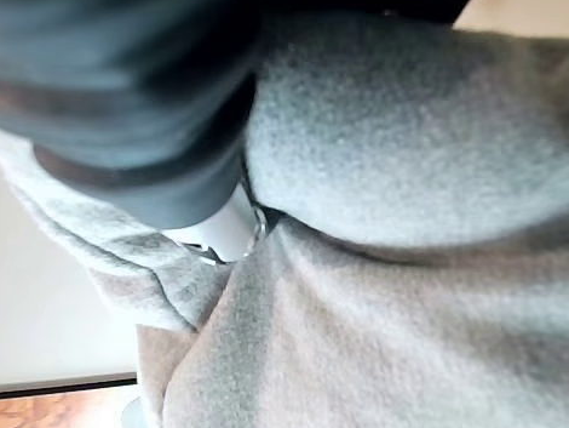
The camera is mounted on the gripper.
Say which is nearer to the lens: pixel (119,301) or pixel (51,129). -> pixel (51,129)
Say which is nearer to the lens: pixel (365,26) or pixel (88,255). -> pixel (365,26)
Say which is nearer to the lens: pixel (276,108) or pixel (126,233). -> pixel (276,108)
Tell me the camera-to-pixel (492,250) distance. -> approximately 3.8 inches
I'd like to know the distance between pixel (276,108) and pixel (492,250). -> approximately 2.5 inches
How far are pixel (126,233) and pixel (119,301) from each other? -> approximately 1.0 inches
